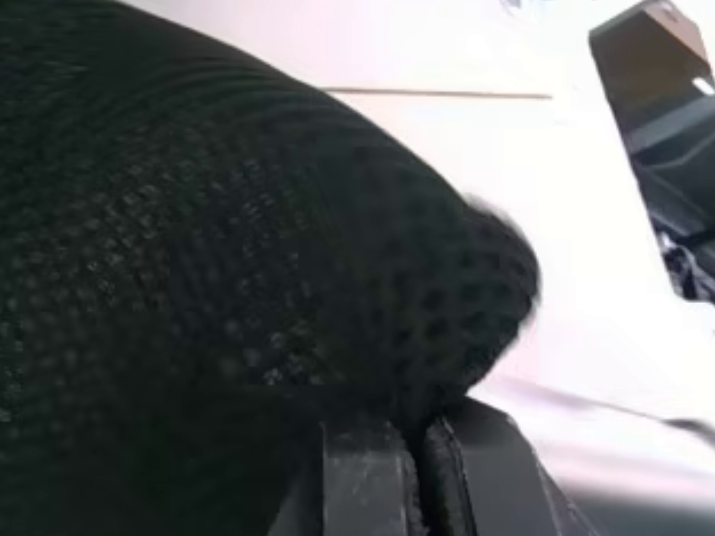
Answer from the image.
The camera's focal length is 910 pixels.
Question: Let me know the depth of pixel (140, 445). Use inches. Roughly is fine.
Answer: 4in

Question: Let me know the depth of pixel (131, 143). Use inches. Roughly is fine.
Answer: 4in

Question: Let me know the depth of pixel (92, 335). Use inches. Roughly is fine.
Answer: 4in

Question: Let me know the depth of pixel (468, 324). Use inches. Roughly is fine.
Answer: 4in

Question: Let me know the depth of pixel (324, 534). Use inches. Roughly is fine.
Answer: 3in

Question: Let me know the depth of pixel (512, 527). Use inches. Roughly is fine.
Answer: 3in

